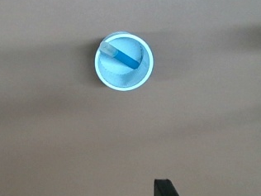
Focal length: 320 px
How far do you reckon the blue marker at (123, 54) is from pixel (247, 151), in cm?
Answer:
~31.1 cm
What's the length of the vector from pixel (95, 145) to pixel (159, 161), in cm?
Answer:
~13.2 cm
Determine whether the blue marker at (123, 54) is located at a distance greater than 20 cm from the camera.
Answer:
yes
From the camera's viewpoint, is pixel (159, 161) closer in than pixel (63, 16)?
Answer:
no
In this photo, does pixel (224, 193) lie less than 40 cm from the point the shot was taken from?
Answer:
no
Pixel (28, 0): less than 100 cm from camera?
Answer:
yes
Let me know the depth of pixel (95, 145). Measure in cm.
Answer:
~64.2 cm
